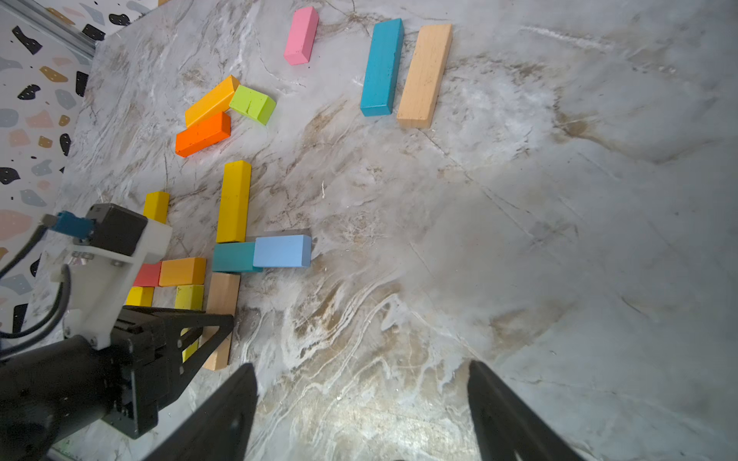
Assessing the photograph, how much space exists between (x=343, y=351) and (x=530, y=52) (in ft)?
0.932

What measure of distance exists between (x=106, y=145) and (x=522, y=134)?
656 mm

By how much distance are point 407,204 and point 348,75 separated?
6.31 inches

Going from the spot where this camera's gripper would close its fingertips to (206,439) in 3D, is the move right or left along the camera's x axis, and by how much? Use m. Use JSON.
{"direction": "left", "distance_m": 0.041}

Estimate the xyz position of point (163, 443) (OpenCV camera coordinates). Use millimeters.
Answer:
(-48, 48, 62)

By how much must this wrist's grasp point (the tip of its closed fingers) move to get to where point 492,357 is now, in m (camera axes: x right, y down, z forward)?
(0.091, 0.034, 0.089)

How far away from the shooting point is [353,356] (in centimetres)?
22.2

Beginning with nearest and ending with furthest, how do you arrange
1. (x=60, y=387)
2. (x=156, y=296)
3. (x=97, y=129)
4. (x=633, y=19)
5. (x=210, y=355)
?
(x=60, y=387) < (x=633, y=19) < (x=210, y=355) < (x=156, y=296) < (x=97, y=129)

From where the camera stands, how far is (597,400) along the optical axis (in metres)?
0.159

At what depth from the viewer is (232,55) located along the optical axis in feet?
1.236

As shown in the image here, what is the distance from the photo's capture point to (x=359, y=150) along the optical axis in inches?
10.27

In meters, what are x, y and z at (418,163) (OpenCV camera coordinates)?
(0.050, -0.056, 0.234)

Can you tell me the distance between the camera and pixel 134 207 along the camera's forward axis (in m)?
0.396

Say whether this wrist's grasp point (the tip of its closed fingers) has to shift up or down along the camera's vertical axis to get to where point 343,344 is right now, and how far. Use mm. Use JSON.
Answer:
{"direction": "down", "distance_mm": 44}

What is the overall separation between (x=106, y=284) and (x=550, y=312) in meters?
0.311

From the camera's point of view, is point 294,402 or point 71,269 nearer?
point 71,269

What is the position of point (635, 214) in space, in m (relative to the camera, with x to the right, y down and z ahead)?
(0.179, -0.009, 0.169)

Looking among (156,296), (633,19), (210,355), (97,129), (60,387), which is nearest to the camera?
(60,387)

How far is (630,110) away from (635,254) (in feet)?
0.312

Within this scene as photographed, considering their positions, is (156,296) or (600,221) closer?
(600,221)

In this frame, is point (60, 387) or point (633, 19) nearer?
point (60, 387)

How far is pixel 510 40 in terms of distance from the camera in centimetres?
22.5

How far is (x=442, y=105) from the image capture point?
237 millimetres

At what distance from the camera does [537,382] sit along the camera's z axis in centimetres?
17.2

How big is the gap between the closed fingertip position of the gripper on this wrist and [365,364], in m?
0.133

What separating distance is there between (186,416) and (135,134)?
0.421 meters

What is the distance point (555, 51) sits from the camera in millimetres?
208
